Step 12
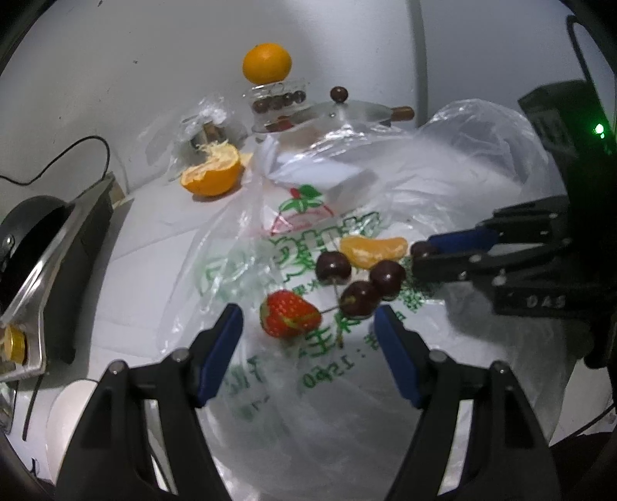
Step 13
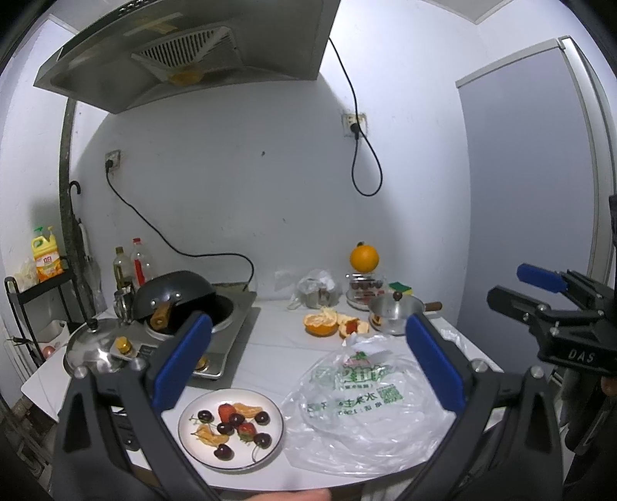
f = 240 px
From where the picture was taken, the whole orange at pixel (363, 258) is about 28.2 inches away.
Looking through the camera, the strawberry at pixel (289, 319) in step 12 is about 5.5 inches away.
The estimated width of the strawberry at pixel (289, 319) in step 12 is 1.4 inches.
